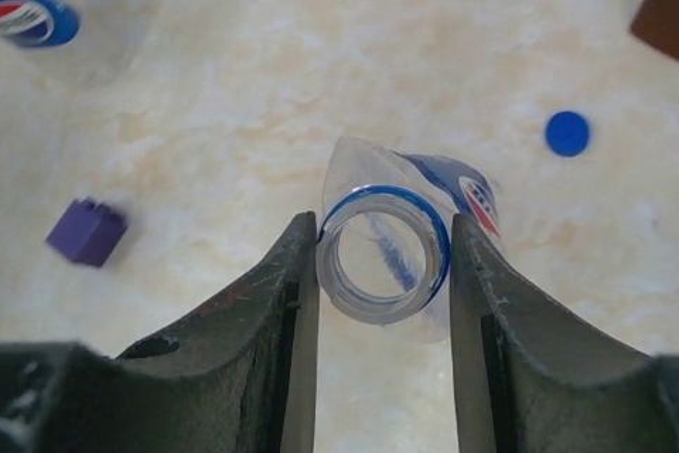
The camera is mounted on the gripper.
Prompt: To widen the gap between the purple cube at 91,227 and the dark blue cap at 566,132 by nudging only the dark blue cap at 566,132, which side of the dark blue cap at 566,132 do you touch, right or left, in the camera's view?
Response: left

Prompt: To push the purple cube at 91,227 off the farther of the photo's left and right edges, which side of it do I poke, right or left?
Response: left

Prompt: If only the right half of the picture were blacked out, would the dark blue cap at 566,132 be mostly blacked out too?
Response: yes

